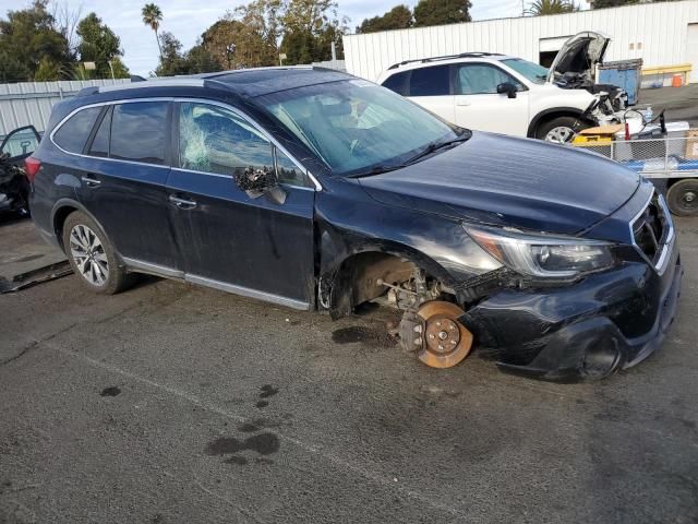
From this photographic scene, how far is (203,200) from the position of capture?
404 centimetres

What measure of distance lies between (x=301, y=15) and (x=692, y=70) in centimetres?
3167

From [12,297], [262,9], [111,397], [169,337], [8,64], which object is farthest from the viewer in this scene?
[262,9]

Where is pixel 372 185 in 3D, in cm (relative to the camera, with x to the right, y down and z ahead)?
(14, -45, 343)

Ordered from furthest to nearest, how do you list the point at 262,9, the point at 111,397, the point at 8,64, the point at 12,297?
the point at 262,9 → the point at 8,64 → the point at 12,297 → the point at 111,397

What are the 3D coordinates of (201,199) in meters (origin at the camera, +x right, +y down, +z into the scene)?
(-1.01, -0.43, 4.05)

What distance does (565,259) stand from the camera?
2.93 metres

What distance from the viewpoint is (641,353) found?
3.01m

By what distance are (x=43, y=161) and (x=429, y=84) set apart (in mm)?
6516

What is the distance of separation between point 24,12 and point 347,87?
5490cm

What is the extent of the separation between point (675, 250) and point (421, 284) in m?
1.52

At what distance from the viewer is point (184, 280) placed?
4508 mm

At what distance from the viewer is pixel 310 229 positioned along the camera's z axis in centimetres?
358

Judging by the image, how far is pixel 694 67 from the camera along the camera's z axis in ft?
94.3

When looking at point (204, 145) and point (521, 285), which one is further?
point (204, 145)

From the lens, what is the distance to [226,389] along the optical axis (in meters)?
3.60

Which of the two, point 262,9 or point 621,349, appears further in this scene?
point 262,9

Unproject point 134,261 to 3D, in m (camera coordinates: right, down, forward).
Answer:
(-1.76, 0.00, 4.86)

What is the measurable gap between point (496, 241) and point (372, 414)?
1.14 meters

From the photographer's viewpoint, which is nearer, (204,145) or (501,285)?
(501,285)

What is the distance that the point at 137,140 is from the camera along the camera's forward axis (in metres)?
4.54

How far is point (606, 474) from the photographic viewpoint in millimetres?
2564

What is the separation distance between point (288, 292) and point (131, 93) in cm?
215
